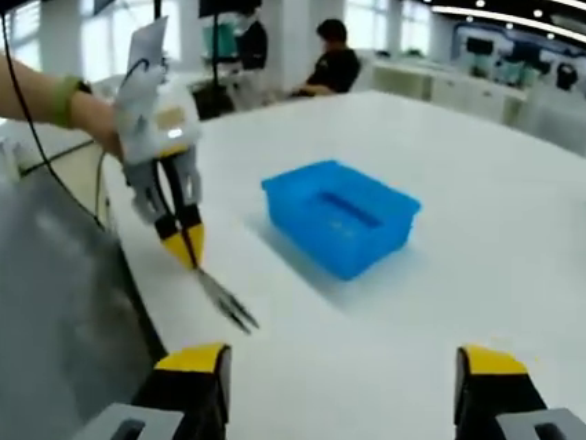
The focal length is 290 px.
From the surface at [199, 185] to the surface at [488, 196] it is 17.9 inches.
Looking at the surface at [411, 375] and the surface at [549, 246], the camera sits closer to the surface at [411, 375].
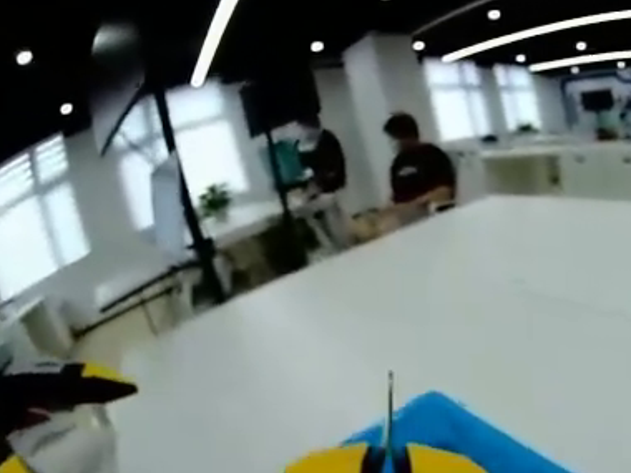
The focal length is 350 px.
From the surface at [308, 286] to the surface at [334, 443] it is 17.6 inches.
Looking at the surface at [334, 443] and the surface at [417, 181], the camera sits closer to the surface at [334, 443].
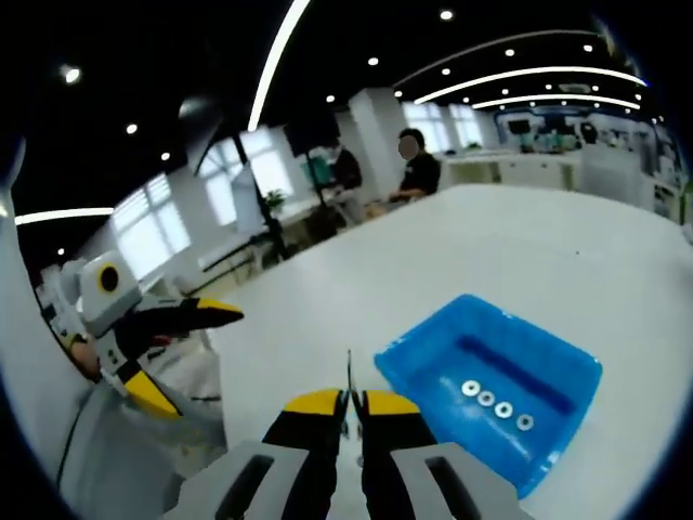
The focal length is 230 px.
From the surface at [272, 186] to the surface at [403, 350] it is 160.1 inches.
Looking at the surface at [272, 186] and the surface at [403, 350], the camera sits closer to the surface at [403, 350].
